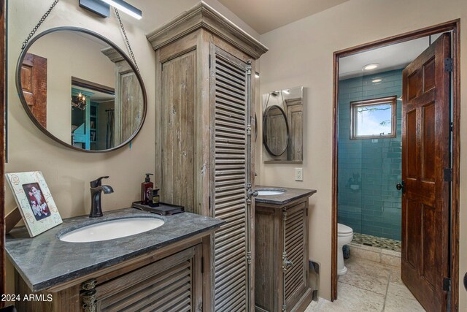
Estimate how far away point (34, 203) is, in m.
0.912
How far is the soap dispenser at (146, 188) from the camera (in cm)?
134.9
